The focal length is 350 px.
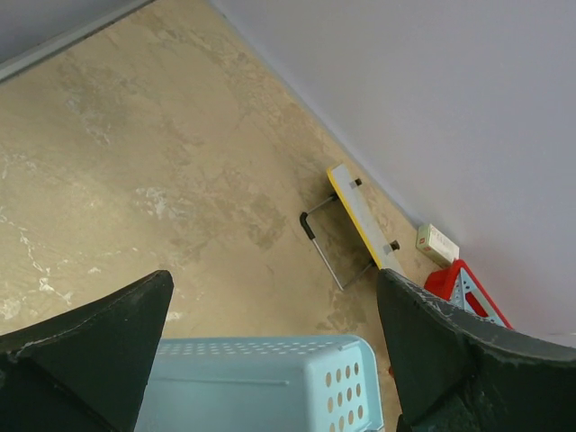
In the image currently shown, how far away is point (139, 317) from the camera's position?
11.3 centimetres

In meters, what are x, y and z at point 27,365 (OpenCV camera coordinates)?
(-0.049, 0.027, 0.064)

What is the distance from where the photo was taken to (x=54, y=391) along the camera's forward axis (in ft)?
0.235

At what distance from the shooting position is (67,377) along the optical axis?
7.6 cm

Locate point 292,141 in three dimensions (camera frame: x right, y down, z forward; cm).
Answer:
(0.1, -14.3, 64.9)

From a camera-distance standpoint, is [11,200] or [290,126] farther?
[290,126]

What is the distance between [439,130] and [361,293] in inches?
13.25

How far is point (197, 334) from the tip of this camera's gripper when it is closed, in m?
0.349

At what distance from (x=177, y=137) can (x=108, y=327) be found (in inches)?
18.26

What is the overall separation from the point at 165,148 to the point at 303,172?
0.249 metres

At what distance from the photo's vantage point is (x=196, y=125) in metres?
0.539

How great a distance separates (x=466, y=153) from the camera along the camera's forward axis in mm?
658

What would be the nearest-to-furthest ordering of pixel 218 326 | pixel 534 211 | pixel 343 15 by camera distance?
pixel 218 326
pixel 343 15
pixel 534 211

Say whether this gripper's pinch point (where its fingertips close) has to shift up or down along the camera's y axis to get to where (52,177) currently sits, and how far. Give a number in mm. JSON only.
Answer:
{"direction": "up", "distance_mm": 74}

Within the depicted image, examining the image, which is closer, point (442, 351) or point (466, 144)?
point (442, 351)

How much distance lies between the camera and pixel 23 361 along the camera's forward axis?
0.063 metres

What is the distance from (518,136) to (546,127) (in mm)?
40

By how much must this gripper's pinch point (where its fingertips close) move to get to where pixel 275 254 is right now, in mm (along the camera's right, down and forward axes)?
(-18, 31, 412)

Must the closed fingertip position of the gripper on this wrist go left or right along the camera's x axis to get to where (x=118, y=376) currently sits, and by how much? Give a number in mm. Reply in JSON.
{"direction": "left", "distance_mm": 42}

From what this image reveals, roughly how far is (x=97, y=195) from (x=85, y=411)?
0.405 metres

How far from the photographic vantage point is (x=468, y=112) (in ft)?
1.977

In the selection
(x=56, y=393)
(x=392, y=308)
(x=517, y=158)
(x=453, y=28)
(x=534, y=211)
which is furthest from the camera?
(x=534, y=211)

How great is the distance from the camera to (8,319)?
352mm

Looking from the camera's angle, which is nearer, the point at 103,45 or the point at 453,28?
the point at 103,45

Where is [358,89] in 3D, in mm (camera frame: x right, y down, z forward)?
(124, -242, 653)

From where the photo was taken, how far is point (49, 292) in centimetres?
37.7

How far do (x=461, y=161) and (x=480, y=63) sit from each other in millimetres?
189
